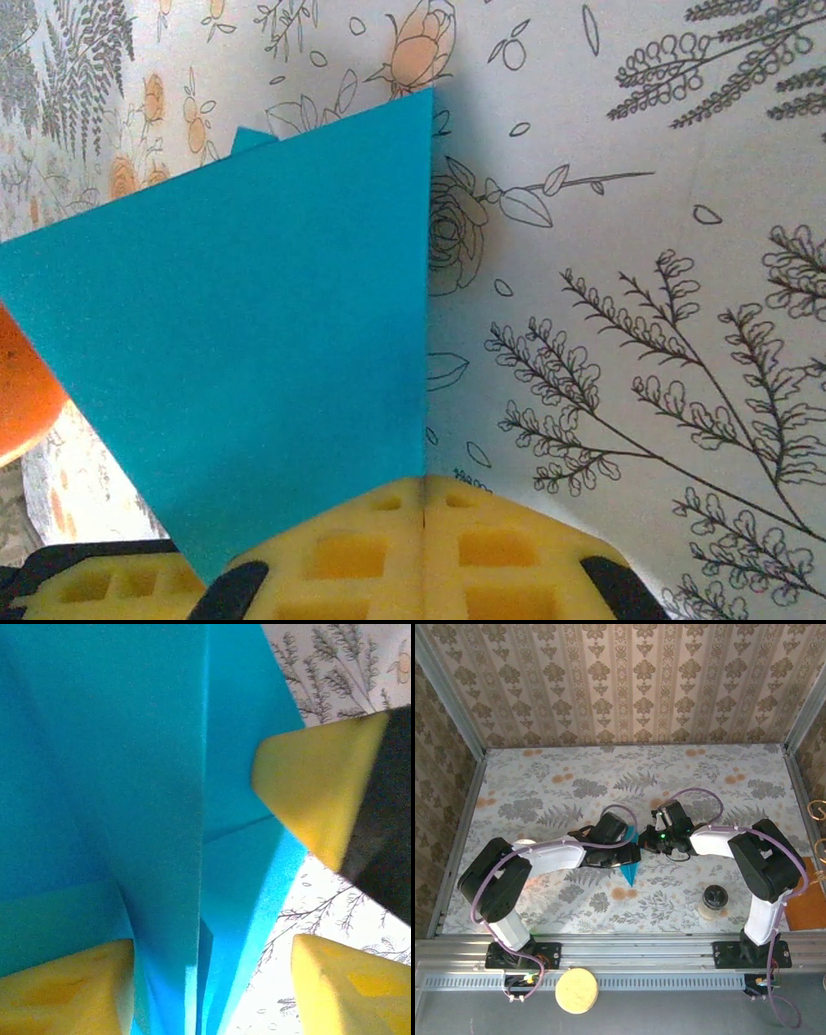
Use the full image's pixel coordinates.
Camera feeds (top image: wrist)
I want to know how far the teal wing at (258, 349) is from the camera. 98 mm.
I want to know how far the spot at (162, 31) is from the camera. 185 mm.
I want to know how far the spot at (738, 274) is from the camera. 73 mm.
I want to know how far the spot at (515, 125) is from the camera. 94 mm.
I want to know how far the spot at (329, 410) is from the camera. 104 mm.
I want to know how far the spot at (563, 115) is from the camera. 88 mm.
